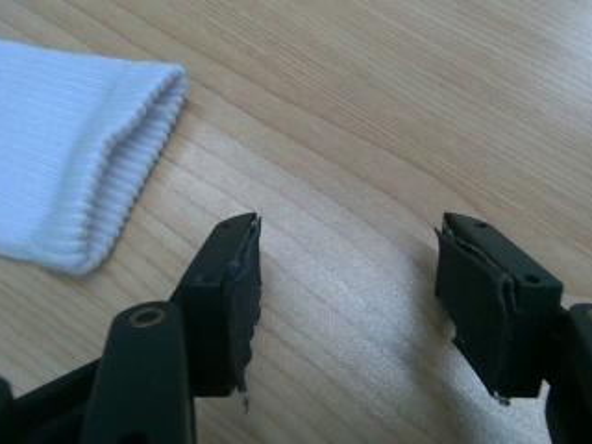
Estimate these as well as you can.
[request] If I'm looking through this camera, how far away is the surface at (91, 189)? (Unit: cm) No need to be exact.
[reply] 11
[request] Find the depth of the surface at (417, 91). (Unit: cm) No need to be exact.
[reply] 13
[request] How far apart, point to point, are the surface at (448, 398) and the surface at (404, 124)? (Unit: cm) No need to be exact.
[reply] 8
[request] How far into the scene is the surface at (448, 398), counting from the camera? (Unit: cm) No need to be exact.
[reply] 10
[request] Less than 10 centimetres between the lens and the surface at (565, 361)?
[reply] yes
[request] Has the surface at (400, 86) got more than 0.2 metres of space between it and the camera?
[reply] no
